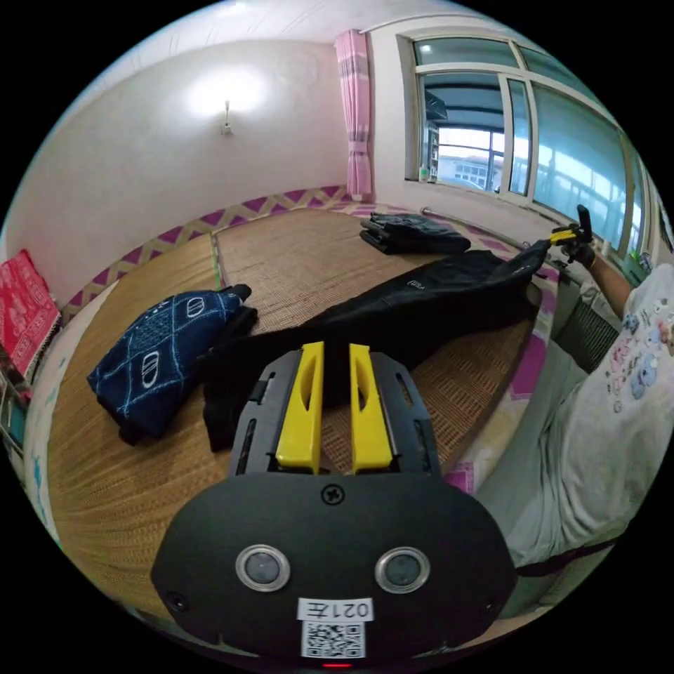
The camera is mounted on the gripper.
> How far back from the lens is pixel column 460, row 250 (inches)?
Approximately 25.1 inches
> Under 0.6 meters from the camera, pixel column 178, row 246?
No
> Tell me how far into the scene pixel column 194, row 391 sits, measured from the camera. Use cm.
Approximately 27.2 centimeters
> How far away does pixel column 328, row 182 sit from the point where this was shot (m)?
Approximately 1.684 meters
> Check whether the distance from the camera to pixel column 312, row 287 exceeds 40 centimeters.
Yes
